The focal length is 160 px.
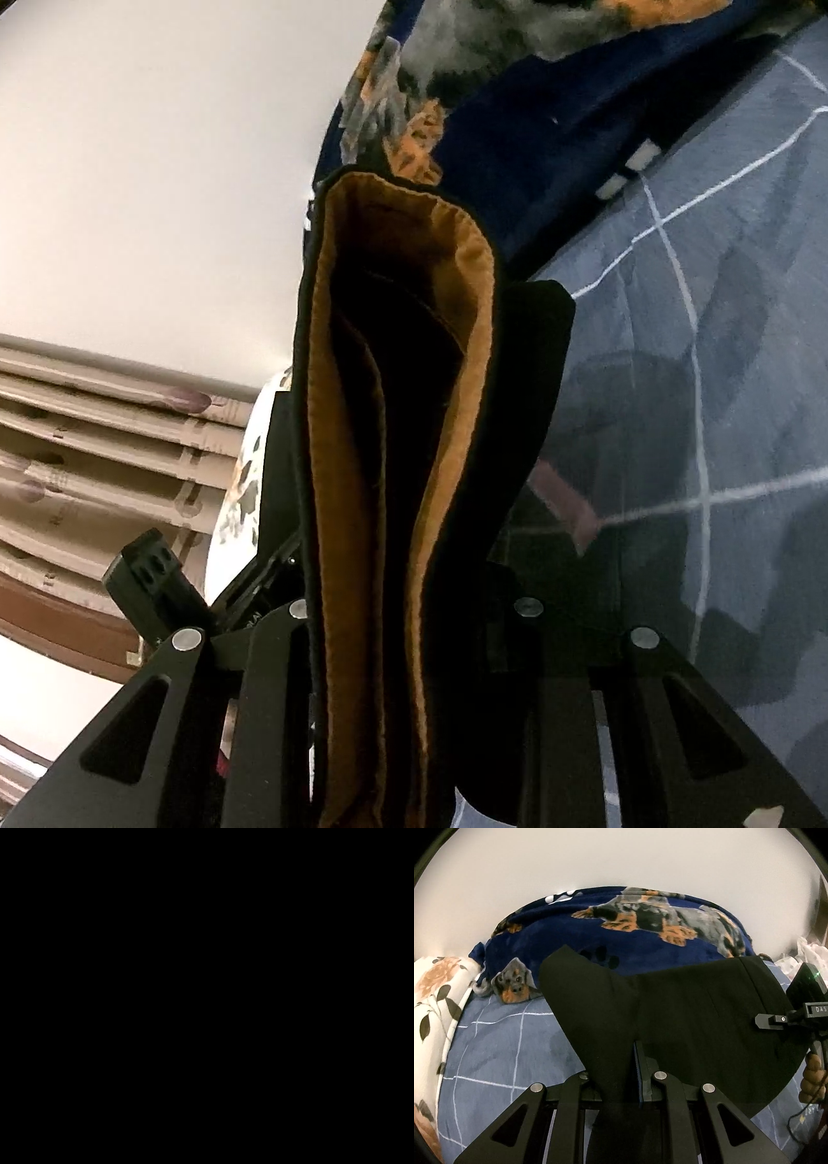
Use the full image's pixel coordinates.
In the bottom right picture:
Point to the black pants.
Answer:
(686, 1025)

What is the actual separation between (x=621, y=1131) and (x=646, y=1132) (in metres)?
0.016

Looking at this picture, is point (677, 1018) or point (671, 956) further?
point (671, 956)

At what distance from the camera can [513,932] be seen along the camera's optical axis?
27.8cm

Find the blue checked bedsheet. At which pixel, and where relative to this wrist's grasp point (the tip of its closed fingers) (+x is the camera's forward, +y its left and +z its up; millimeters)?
[499,1045], offset (64, 196, -34)

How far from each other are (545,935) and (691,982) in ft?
0.806

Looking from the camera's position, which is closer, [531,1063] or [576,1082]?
[576,1082]

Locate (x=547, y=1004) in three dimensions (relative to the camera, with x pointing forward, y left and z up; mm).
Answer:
(256, 129, -3)

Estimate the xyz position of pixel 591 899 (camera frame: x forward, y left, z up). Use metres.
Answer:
(0.284, 0.064, 0.223)

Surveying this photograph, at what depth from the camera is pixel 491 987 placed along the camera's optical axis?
0.842 ft

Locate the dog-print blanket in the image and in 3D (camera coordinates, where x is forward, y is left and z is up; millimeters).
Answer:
[621,931], at (249, 0, 120)

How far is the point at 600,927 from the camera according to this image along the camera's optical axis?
0.808 feet

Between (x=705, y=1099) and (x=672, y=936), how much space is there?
26.9cm

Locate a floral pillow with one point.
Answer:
[437,988]

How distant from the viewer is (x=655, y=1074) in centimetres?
7.9

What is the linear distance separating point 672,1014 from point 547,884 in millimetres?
394

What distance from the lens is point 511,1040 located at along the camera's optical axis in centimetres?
20.5

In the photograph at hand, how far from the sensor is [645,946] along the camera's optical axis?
25.5cm

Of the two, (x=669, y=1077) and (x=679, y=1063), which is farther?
(x=679, y=1063)

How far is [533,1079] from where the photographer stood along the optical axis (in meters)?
0.171

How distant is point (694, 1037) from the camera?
0.411 ft
